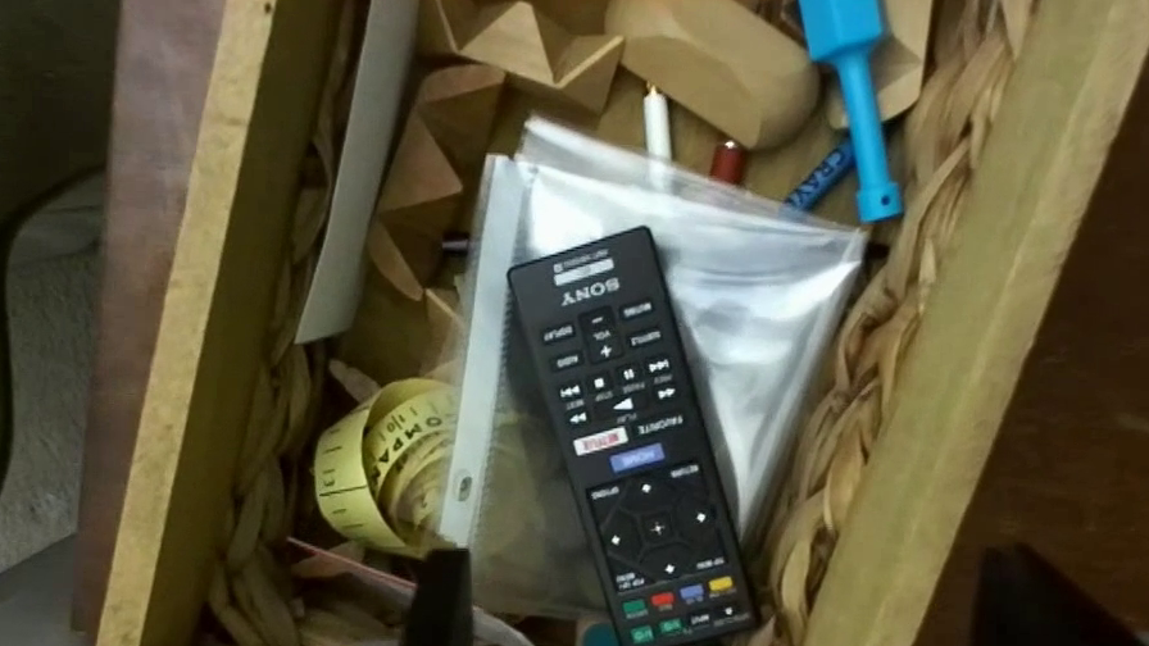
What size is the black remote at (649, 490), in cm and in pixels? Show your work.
Actual size ≈ 12.7 cm
Edges: (574, 248), (697, 641)
Apparent size = √((697 − 574)² + (641 − 248)²) = 412 px
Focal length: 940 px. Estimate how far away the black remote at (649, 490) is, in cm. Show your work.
Depth = focal length × actual size / apparent size = 940 × 12.7 / 412 = 29.0 cm
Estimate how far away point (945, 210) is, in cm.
25.9
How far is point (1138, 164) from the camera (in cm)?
32.0
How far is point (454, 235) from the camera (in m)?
0.305
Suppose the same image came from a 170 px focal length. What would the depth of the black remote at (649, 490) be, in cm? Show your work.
Depth = focal length × actual size / apparent size = 170 × 12.7 / 412 = 5.2 cm
